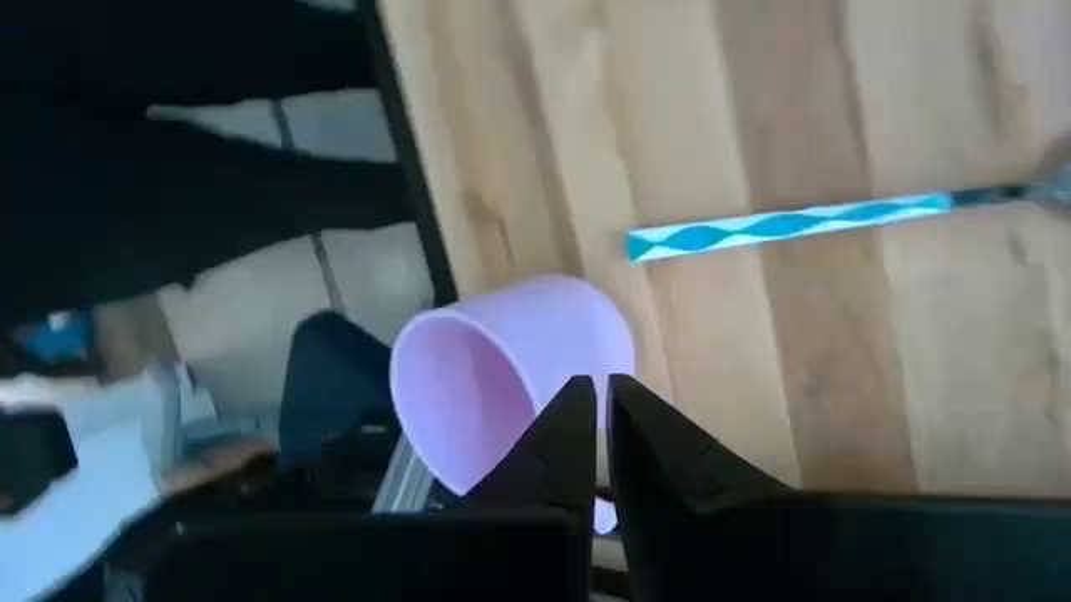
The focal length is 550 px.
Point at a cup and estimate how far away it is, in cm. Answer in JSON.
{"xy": [501, 393], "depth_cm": 28.4}
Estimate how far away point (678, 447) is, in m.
0.07
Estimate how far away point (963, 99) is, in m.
0.17
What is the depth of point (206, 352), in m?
2.08
